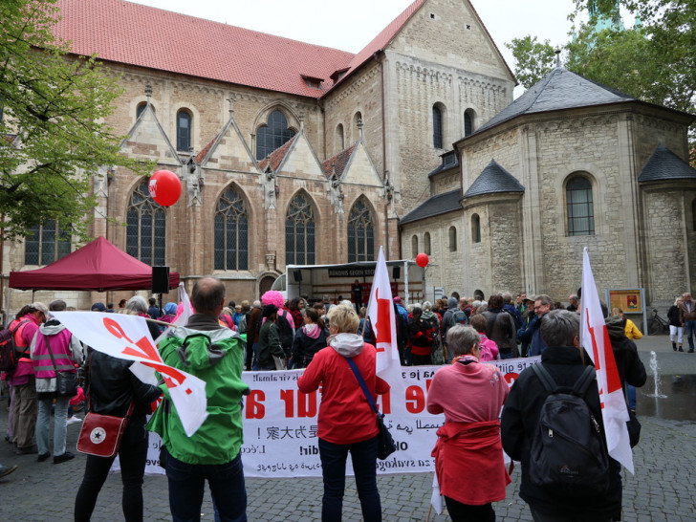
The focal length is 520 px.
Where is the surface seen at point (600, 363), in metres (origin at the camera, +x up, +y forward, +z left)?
(-0.56, 2.81, -1.37)

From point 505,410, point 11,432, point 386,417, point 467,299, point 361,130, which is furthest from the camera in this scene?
point 361,130

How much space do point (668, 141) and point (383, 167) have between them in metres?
13.0

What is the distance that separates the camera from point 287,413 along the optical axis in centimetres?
525

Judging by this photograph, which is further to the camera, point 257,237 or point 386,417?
point 257,237

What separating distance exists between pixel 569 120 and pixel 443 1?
13.7 meters

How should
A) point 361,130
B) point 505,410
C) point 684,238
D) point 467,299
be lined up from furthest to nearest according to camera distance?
point 361,130, point 684,238, point 467,299, point 505,410

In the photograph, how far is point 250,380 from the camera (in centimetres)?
527

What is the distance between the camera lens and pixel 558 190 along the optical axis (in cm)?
2097

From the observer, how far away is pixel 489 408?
313 centimetres

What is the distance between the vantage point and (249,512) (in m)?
4.35

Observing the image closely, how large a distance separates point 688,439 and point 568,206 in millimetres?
16181

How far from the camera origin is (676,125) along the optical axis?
71.6 ft

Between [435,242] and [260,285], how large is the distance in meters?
8.56

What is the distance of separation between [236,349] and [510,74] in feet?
107

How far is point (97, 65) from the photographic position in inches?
516

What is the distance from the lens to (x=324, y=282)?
20906 millimetres

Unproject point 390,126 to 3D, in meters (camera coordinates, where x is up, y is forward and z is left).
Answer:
(7.15, 27.67, -2.27)

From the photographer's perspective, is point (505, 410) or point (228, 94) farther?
point (228, 94)

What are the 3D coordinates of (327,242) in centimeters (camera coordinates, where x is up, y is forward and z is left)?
(87, 2414, 96)

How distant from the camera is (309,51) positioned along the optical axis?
36.7 meters

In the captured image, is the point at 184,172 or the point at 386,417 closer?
the point at 386,417

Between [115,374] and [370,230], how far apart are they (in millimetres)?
22224
